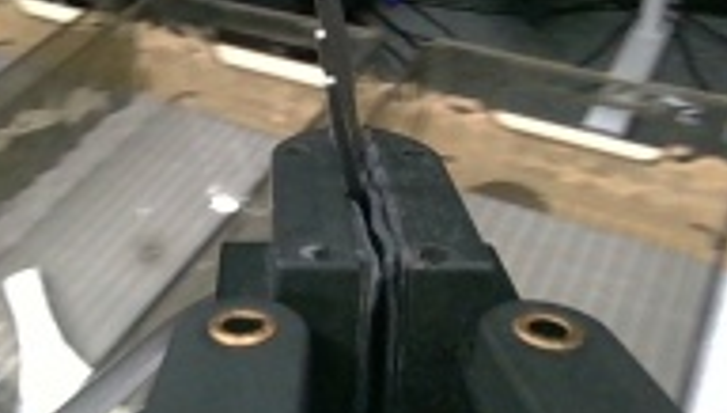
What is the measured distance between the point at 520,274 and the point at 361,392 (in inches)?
12.85

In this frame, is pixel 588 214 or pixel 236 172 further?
pixel 236 172

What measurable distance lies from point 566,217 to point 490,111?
0.211 ft

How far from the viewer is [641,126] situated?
39.0 cm

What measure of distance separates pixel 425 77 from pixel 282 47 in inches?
3.59

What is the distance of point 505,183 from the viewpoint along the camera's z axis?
43.8cm

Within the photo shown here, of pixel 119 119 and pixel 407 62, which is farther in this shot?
pixel 119 119

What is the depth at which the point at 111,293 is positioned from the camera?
1.310 ft

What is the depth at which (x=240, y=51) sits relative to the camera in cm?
48.3

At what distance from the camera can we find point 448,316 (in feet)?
0.261

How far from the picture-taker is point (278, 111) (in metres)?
0.480

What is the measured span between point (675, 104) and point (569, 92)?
0.047 meters

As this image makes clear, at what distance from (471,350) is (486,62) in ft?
1.129

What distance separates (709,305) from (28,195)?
13.49 inches

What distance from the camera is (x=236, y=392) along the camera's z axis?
64 mm

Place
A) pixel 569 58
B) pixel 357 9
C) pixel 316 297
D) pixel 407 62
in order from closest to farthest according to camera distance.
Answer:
pixel 316 297, pixel 407 62, pixel 569 58, pixel 357 9

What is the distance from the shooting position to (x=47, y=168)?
1.505 feet

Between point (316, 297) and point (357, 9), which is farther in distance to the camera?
point (357, 9)

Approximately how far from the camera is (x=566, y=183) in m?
0.426

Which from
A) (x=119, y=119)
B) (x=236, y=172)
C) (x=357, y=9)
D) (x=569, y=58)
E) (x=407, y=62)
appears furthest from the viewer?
(x=357, y=9)

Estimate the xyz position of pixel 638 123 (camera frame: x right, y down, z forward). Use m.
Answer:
(0.123, -0.039, 0.389)

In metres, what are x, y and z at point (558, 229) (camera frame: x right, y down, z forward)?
(0.094, 0.010, 0.420)

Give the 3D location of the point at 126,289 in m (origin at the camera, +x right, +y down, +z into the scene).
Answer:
(-0.117, 0.041, 0.400)
